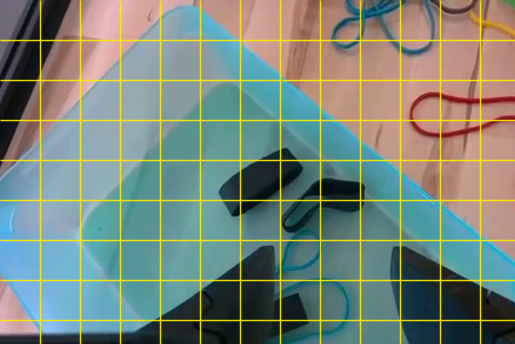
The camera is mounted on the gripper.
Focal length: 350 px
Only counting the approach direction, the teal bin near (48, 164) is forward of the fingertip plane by 11.9 cm.
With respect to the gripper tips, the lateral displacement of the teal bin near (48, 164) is 17.1 cm to the left.
